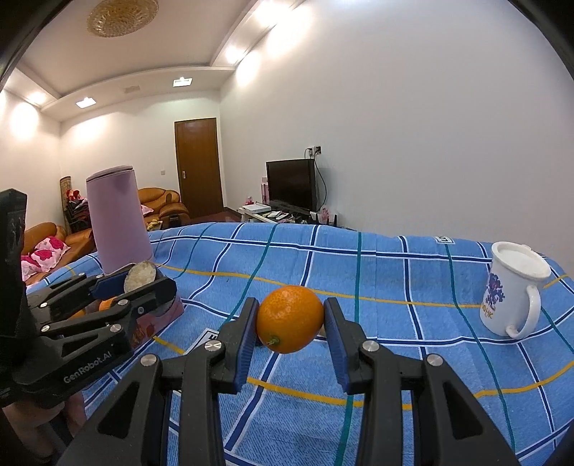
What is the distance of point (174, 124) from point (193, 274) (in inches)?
173.75

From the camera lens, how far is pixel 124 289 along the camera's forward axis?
135 millimetres

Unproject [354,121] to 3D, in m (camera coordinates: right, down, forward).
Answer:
(0.464, -0.898, 1.347)

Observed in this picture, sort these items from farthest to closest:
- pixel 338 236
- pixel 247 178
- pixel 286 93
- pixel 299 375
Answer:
1. pixel 247 178
2. pixel 286 93
3. pixel 338 236
4. pixel 299 375

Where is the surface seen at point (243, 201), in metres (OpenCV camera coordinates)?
(-0.769, -0.741, 3.521)

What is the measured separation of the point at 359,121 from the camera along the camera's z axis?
1310mm

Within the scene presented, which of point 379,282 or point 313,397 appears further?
point 379,282

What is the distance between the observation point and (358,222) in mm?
1574

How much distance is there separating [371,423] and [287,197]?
2.111 metres

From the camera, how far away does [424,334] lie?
0.661 feet

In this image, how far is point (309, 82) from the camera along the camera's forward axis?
1574mm

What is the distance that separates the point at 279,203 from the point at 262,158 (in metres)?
0.824

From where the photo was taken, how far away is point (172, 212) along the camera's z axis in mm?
3160

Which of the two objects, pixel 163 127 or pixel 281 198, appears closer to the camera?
pixel 281 198

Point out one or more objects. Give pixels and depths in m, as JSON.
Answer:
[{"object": "whole orange", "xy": [290, 318], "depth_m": 0.100}]

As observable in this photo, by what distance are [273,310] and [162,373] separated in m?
0.060

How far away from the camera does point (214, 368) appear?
0.221 ft

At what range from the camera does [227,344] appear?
0.079 m
